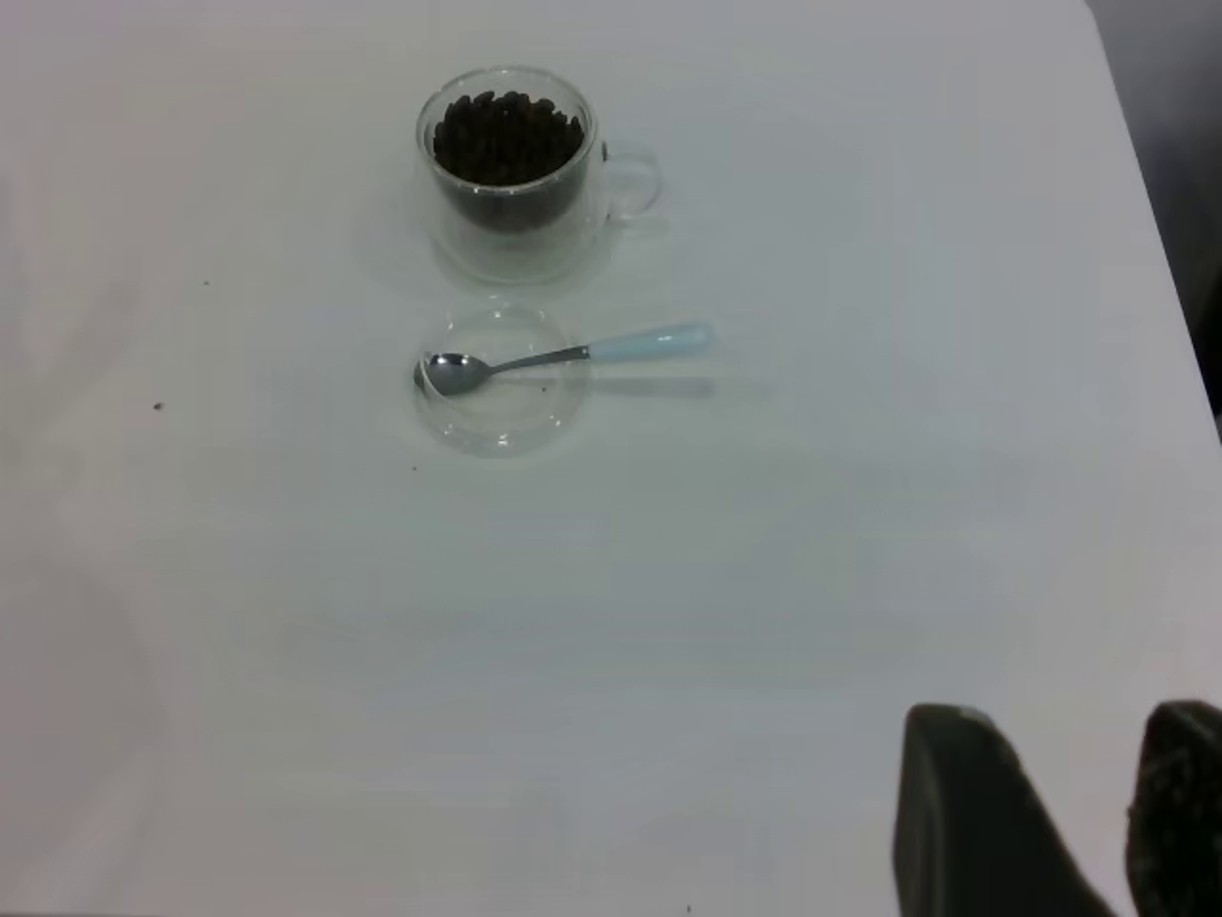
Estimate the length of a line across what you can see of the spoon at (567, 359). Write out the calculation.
Physical size ~ 14.6 cm
Edges: (415, 378), (711, 342)
Size in the image = sqrt((711 - 415)**2 + (378 - 342)**2) = 298 px
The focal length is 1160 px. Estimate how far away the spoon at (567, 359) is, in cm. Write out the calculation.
Depth = focal length * physical size / size in the image = 1160 * 14.6 / 298 = 56.8 cm
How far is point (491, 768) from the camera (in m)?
0.468
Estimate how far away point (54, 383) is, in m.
0.568
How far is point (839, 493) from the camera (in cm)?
52.9
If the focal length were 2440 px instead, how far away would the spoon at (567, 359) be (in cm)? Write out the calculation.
Depth = focal length * physical size / size in the image = 2440 * 14.6 / 298 = 119.5 cm
